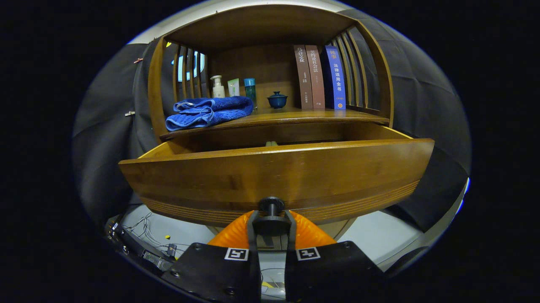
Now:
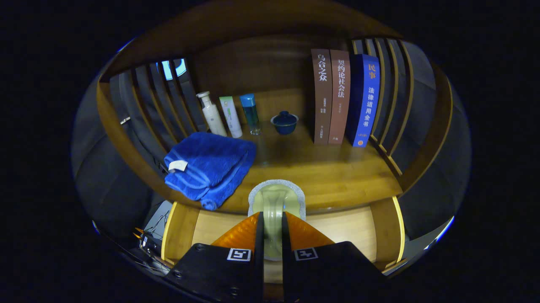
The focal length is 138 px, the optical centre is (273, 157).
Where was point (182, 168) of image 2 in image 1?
[188, 105]
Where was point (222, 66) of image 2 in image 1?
[232, 64]
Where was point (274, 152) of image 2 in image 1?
[268, 112]
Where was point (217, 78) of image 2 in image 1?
[227, 72]
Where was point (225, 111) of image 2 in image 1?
[230, 90]
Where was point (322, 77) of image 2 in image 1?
[301, 60]
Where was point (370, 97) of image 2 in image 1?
[336, 69]
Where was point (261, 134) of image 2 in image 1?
[258, 110]
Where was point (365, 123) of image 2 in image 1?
[339, 88]
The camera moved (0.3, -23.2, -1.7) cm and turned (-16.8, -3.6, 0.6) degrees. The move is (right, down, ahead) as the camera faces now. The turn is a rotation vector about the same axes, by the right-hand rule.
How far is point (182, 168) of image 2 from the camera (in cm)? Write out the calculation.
Match in image 1: (188, 105)
Lens distortion: too large to triangulate
Estimated depth ≈ 23.3 cm
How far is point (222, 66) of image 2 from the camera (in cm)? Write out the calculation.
Match in image 1: (232, 64)
Lens distortion: too large to triangulate
Estimated depth ≈ 31.4 cm
